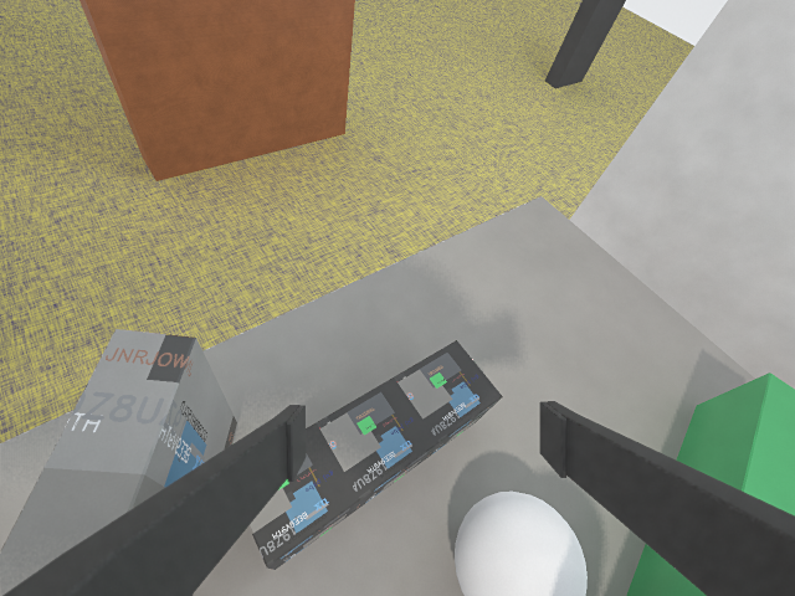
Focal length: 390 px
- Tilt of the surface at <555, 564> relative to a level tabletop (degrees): 9
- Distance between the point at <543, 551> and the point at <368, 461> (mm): 93
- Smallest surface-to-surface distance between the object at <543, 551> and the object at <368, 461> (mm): 37
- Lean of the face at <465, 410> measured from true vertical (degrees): 90
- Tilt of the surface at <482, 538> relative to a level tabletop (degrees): 55
